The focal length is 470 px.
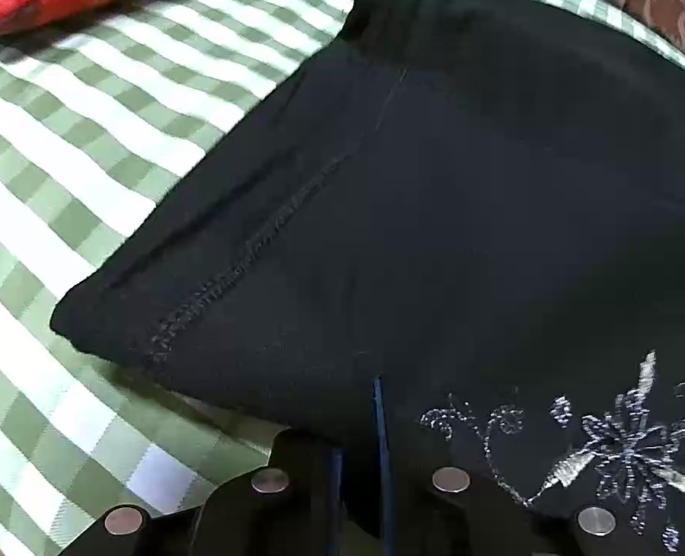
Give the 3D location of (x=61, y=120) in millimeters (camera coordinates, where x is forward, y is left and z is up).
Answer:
(158, 114, 63)

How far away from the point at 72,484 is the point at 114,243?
0.244 ft

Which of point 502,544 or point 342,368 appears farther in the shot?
point 342,368

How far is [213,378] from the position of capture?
113mm

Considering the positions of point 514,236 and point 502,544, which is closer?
point 502,544

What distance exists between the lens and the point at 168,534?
70mm

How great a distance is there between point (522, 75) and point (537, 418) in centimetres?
15.5

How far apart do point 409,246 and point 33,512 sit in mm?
143

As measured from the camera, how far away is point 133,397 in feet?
0.384

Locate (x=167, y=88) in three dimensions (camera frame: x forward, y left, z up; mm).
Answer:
(180, 76, 81)

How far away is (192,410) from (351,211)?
0.266 feet

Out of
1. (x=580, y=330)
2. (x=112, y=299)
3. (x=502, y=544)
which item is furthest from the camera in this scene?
(x=580, y=330)

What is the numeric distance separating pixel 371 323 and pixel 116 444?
0.262 ft

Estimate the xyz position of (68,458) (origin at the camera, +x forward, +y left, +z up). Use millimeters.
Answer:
(106, 75, -49)

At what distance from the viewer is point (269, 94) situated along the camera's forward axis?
185mm

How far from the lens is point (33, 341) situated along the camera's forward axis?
0.117 meters

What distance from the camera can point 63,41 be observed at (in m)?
0.186

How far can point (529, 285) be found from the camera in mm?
149

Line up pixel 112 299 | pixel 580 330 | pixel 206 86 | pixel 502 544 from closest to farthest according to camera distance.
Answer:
pixel 502 544 < pixel 112 299 < pixel 580 330 < pixel 206 86

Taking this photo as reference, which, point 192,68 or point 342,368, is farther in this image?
point 192,68

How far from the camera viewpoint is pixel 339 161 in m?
0.167

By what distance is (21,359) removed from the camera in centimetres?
11.4
